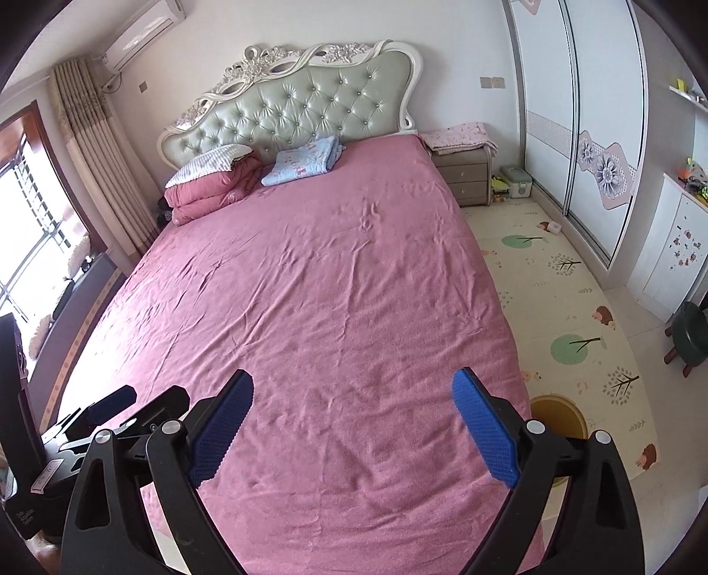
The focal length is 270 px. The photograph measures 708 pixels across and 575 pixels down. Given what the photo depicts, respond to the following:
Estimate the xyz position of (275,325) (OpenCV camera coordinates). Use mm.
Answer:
(-210, 75, 712)

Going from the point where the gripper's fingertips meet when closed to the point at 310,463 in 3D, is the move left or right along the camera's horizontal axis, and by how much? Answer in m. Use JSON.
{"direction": "left", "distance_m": 0.079}

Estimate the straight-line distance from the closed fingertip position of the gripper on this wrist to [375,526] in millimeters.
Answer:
391

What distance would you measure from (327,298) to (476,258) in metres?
0.428

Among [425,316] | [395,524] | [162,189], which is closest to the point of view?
[395,524]

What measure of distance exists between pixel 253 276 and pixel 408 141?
1.275 metres

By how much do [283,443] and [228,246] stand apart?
939 mm

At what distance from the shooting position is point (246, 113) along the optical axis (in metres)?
1.524

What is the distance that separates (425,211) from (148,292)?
1336 mm

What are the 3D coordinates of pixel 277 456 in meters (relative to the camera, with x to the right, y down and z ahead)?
(-0.149, 0.315, 0.458)

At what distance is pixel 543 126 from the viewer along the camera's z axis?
3.951ft

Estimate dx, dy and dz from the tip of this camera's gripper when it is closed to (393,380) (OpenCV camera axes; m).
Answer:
(0.081, 0.129, 0.394)

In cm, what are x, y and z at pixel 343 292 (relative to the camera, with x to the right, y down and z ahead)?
(-2.5, -1.4, 72.5)

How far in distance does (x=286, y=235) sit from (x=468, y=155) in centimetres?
128.8

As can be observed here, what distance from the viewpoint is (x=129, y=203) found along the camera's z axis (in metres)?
1.638

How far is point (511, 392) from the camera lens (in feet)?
1.438

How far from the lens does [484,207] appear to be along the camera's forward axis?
171.4 cm

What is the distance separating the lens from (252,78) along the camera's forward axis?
1.339 metres

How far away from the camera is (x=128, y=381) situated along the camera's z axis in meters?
0.695

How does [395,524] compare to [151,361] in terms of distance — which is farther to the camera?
[151,361]

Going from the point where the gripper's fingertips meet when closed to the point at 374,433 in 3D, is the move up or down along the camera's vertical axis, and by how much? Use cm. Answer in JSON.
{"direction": "down", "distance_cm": 21.2}

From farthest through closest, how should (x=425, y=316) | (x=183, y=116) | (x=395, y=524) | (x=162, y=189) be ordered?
(x=162, y=189)
(x=183, y=116)
(x=425, y=316)
(x=395, y=524)

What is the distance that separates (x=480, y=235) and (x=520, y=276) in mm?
397

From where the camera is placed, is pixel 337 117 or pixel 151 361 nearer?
pixel 151 361

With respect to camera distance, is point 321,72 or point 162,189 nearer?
point 321,72

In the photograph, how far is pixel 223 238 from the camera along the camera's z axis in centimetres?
120.9

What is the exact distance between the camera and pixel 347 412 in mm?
495
